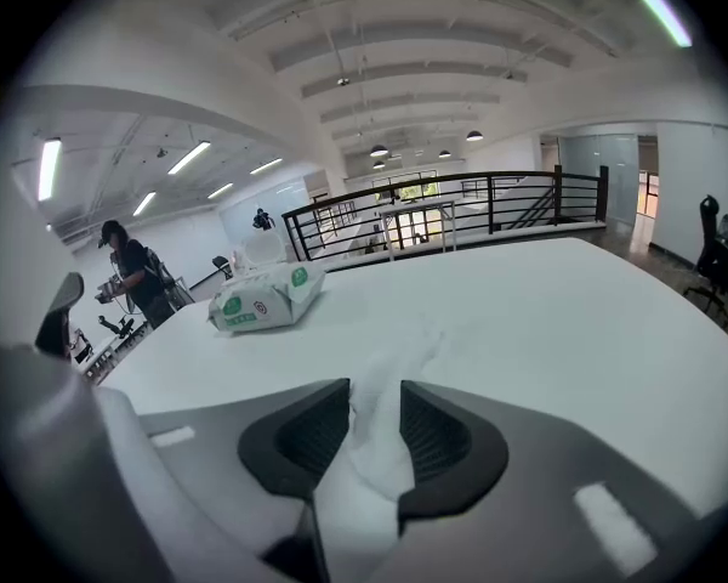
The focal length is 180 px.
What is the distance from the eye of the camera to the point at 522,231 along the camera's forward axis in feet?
7.065

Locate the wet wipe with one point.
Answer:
(391, 362)

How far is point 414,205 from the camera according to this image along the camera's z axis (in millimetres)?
1725

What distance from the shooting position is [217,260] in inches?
95.17

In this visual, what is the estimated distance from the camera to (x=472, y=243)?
7.468 feet

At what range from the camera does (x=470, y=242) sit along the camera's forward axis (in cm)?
227.0

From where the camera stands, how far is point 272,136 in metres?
1.936
